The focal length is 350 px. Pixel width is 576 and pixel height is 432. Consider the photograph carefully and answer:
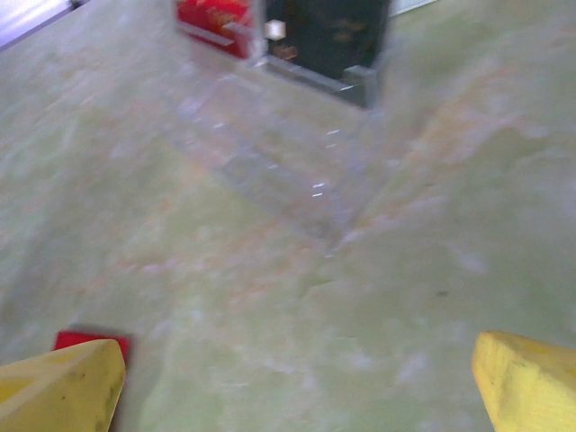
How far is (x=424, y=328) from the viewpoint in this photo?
0.21 m

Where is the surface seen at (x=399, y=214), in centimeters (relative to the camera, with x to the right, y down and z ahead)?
(7.3, -0.1, 23.6)

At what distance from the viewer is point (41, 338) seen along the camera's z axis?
324 millimetres

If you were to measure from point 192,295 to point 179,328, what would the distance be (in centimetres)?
2.6

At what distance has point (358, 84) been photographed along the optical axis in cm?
18.0

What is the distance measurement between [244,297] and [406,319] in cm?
11.4

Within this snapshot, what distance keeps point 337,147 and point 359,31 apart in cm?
10.9

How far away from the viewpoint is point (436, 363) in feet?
0.65

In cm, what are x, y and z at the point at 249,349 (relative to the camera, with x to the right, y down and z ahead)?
(-2.8, 9.3, 24.4)

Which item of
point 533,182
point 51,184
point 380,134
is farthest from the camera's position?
point 51,184

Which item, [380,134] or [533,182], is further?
[380,134]

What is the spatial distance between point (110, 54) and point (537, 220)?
0.50m

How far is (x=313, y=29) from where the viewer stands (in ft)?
0.62

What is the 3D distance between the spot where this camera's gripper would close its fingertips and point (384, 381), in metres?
0.14

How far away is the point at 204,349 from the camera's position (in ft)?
0.84

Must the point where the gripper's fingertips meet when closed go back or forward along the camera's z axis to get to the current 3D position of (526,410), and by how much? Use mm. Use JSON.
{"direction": "back", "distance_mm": 19}

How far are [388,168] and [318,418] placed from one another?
0.17 metres

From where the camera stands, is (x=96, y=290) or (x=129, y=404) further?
(x=96, y=290)

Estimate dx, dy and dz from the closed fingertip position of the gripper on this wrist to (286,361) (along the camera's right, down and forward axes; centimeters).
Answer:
(-0.4, 5.9, 13.8)

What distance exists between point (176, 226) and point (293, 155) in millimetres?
120

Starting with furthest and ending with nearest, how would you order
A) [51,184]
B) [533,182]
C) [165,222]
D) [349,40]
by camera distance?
[51,184] → [165,222] → [533,182] → [349,40]

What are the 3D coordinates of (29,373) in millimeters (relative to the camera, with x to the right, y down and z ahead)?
(-55, 33, 73)

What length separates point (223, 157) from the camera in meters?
0.31

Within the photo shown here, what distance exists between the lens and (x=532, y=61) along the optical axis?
23.6 centimetres

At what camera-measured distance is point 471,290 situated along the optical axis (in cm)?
20.5

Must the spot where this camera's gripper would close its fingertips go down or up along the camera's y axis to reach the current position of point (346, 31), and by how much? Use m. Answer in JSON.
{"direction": "up", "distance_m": 0.129}
